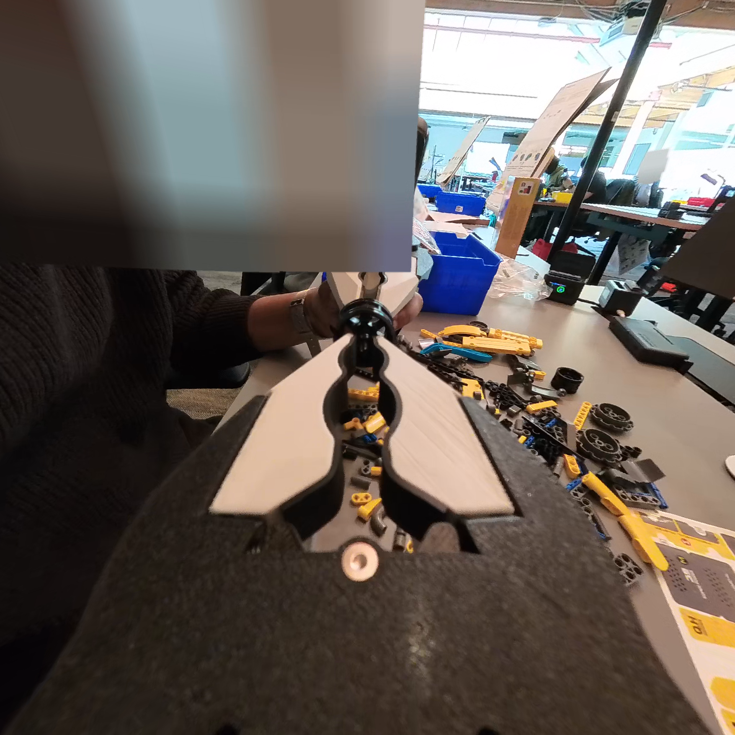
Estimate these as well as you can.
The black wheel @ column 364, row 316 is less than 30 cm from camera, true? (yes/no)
yes
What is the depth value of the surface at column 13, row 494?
Depth: 20 cm.
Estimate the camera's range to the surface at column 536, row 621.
Somewhere near 5 cm.
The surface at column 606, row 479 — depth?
27 cm or so.
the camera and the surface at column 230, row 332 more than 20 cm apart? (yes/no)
yes
